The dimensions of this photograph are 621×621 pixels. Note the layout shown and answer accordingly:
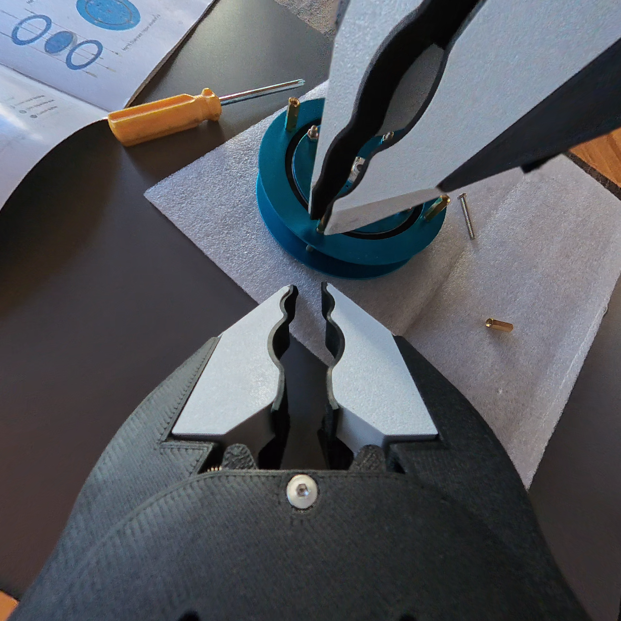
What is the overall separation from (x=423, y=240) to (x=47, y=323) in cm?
20.7

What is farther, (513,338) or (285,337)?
(513,338)

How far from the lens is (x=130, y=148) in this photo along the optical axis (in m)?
0.17

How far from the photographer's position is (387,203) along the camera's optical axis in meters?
0.09

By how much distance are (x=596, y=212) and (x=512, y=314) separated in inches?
5.95

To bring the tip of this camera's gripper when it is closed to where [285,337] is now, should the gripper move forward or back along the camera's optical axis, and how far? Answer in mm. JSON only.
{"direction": "back", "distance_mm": 45}

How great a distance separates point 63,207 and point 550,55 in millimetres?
211

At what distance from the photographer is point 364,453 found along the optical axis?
0.195 ft

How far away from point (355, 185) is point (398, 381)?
7.3cm

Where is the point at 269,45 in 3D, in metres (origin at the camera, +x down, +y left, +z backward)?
(-0.222, 0.034, -0.218)

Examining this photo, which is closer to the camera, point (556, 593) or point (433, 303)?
point (556, 593)

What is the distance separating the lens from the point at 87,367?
5.06 inches

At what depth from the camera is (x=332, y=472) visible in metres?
0.05

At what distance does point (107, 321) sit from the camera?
136 mm

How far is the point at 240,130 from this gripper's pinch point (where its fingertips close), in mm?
131

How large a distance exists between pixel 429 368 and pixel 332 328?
39 mm

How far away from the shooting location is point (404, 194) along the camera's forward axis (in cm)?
8.6

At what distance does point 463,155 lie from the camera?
0.227 feet

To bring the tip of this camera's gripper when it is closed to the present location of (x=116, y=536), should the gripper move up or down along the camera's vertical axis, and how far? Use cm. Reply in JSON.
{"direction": "down", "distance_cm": 5.3}

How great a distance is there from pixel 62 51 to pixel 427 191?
26.0 cm

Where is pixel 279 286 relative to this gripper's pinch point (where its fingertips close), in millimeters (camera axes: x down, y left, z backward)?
(0, 18, -5)

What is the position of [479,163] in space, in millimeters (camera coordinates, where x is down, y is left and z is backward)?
(-38, -44, -68)

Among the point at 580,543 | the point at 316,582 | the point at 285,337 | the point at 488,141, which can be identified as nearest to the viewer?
the point at 316,582

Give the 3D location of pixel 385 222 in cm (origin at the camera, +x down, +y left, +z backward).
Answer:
(-5.2, -4.4, -15.5)

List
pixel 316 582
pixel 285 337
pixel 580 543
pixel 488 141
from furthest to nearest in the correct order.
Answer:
pixel 580 543 → pixel 285 337 → pixel 488 141 → pixel 316 582

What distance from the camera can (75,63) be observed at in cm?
17.3

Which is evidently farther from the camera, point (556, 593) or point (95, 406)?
point (95, 406)
